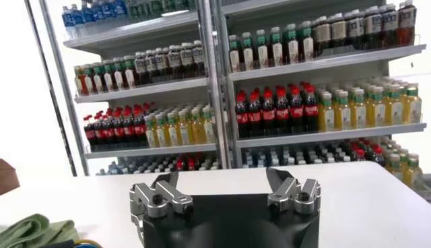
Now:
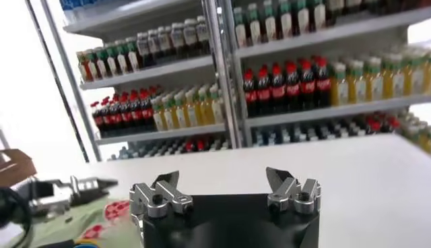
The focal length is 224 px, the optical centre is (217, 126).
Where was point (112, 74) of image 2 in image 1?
[107, 89]
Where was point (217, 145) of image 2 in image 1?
[207, 165]
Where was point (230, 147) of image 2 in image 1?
[220, 166]
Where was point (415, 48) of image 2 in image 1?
[394, 81]
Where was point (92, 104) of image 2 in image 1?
[85, 118]
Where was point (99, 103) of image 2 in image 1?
[92, 117]
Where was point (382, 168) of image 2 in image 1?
[360, 193]
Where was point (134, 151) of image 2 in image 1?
[124, 166]
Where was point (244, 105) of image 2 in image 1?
[236, 126]
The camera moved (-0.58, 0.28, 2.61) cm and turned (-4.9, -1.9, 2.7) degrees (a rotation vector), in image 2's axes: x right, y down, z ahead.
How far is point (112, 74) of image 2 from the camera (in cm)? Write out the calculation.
Same point in image 1: (107, 89)
Lens distortion: small
Corrected for the turn = (107, 89) rotated by (4.9, 1.9, -2.7) degrees = (112, 75)
Disparity in y = 75 - 74 = 1 px, too small to triangulate
Depth: about 133.3 cm
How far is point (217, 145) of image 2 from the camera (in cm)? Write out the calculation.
Same point in image 1: (207, 165)
Lens distortion: small
Corrected for the turn = (207, 165) rotated by (4.9, 1.9, -2.7) degrees = (216, 146)
Disparity in x = 216 - 217 = -1 px, too small to triangulate
Depth: about 132.9 cm
